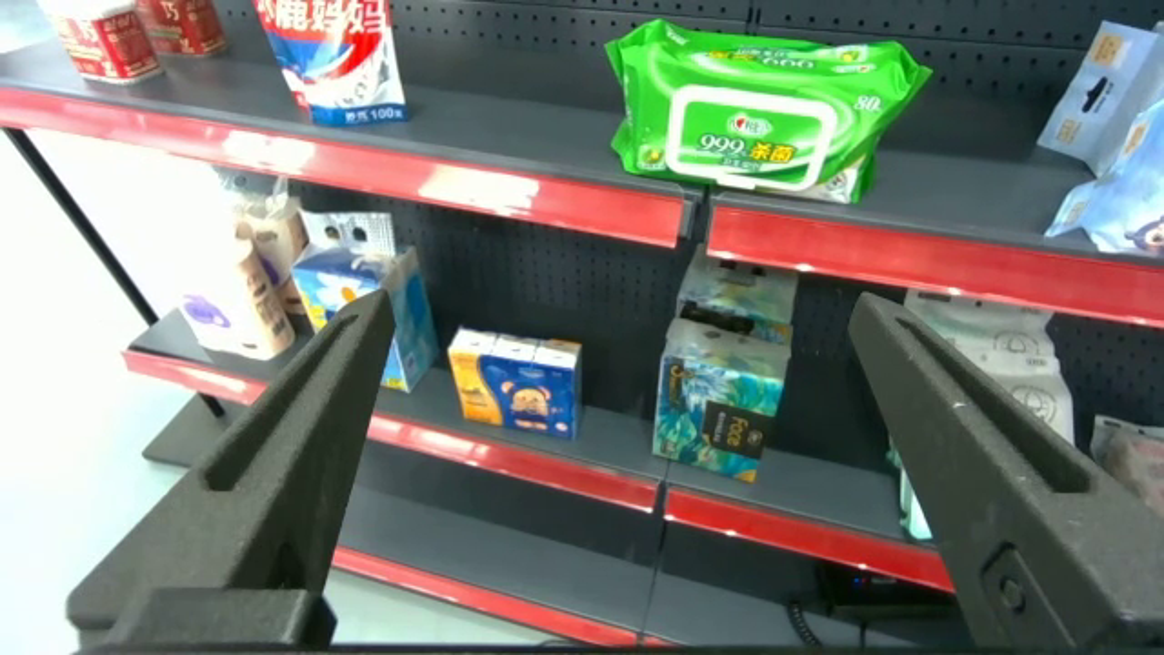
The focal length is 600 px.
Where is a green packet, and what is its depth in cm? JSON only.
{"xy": [761, 111], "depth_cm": 42.2}
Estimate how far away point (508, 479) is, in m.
1.116
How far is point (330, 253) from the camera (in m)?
0.744
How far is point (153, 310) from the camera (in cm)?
117.6
